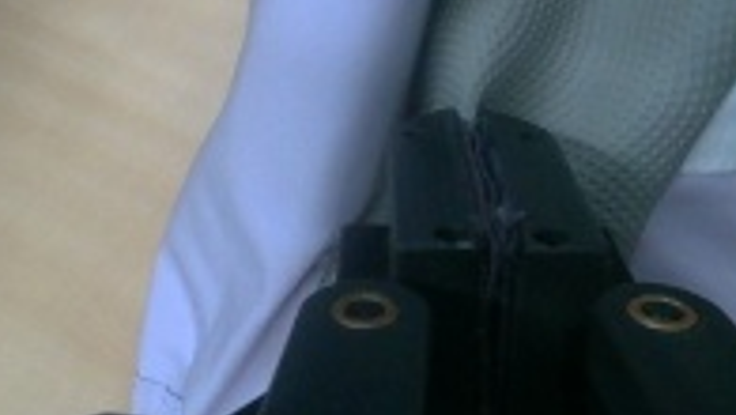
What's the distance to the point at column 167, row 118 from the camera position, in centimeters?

About 20.5 centimeters

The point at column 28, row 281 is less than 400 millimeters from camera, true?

Yep

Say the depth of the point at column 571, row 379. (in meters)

About 0.080 meters

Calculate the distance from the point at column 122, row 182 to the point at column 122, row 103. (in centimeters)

About 2.3 centimeters

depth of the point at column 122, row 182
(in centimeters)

About 20.2 centimeters

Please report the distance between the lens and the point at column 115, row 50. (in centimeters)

About 21.9 centimeters

